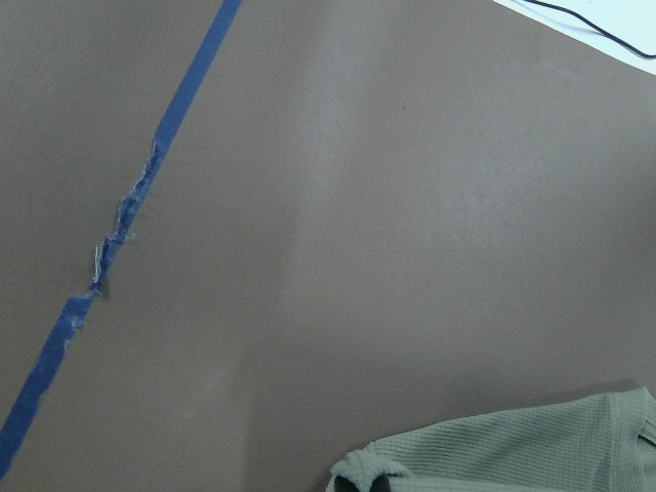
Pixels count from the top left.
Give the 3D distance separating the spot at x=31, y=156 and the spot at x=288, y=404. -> 177 millimetres.
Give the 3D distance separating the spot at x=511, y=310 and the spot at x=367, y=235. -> 94 millimetres.
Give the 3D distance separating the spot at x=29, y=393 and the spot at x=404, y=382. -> 175 millimetres.
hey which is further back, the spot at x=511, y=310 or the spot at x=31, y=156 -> The spot at x=511, y=310.
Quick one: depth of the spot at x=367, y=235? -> 267 millimetres.
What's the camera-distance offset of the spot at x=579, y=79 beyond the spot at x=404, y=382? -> 92 millimetres.
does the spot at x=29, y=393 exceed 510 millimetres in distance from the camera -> No.
